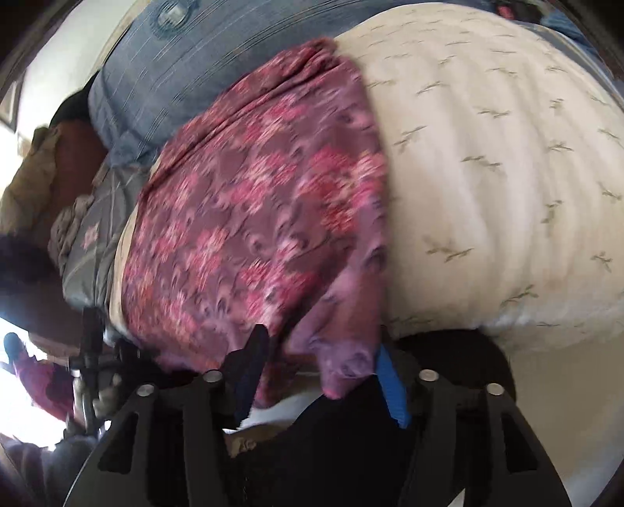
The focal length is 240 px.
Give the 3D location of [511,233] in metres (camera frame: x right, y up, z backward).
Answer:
(0.097, 0.016, -0.090)

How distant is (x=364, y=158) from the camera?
13.1cm

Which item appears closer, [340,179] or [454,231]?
[454,231]

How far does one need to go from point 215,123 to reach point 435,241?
0.921 ft

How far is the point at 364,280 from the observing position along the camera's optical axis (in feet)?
0.36

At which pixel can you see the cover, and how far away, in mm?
(488,176), 93 mm

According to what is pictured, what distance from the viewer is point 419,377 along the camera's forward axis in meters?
0.07

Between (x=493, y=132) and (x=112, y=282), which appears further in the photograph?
(x=112, y=282)

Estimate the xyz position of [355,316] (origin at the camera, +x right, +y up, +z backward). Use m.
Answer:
(0.018, -0.022, -0.105)

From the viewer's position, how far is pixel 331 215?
0.13m

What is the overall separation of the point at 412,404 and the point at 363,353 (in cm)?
3.7

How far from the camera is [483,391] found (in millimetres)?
58

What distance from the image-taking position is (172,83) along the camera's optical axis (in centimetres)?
37.8

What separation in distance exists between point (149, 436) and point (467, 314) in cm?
15.0

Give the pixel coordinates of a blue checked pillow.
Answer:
(215,59)

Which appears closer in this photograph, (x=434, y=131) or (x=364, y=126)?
(x=434, y=131)

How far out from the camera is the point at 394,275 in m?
0.12

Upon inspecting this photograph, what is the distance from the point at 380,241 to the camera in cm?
11.5

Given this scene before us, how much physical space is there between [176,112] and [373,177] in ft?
2.00
